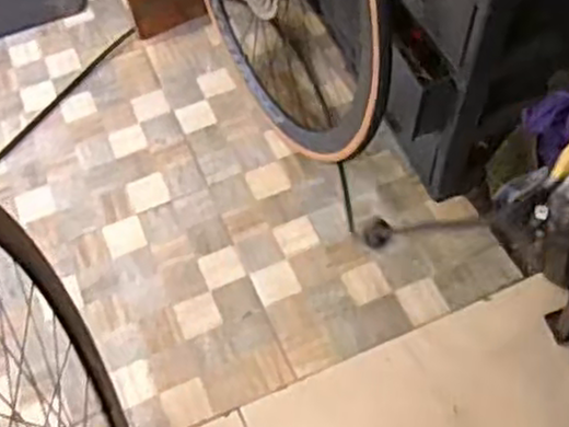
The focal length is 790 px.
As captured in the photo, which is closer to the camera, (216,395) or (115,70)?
(216,395)

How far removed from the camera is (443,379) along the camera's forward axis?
3.866 ft

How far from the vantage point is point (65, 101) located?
153.4cm

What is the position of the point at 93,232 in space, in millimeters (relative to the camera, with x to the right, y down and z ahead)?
(-331, 31, 1367)

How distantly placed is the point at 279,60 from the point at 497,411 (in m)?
0.680

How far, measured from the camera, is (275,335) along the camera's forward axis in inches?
48.77

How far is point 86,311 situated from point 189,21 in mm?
650

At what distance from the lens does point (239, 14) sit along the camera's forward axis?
149.8cm

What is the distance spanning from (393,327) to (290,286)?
176 millimetres

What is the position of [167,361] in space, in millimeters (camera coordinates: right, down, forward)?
(-178, 223, 1215)

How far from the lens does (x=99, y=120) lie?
1491 millimetres

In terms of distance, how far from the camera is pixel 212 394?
1.186m

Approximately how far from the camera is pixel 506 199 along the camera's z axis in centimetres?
126.8

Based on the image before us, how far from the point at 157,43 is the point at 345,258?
63.1cm

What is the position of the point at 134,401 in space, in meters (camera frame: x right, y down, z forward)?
(-0.220, 0.272, 1.171)

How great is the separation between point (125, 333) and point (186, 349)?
10.3 centimetres

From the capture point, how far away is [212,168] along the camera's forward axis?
1427 millimetres

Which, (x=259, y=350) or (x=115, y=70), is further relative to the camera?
(x=115, y=70)

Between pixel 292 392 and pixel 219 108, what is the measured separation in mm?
582

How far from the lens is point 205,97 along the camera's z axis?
151.7 centimetres
